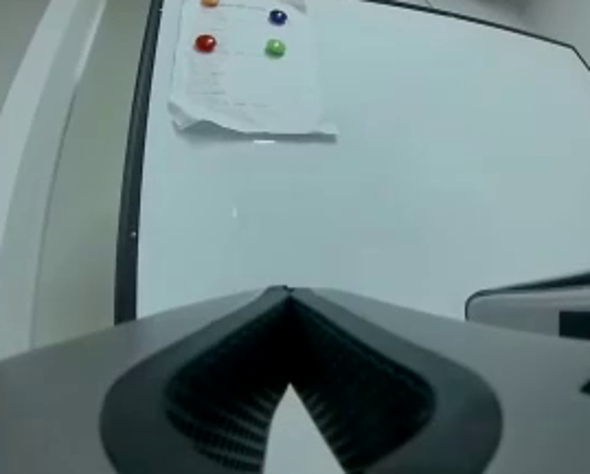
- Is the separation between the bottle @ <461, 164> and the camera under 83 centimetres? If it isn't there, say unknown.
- unknown
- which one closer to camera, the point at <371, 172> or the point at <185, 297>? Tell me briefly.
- The point at <185, 297>, I think.
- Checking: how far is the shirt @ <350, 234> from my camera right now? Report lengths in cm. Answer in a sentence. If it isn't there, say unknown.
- unknown
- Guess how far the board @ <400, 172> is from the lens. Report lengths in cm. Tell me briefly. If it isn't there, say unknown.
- 41.0 centimetres, roughly.
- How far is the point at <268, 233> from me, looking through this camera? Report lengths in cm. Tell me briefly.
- About 34.5 centimetres.
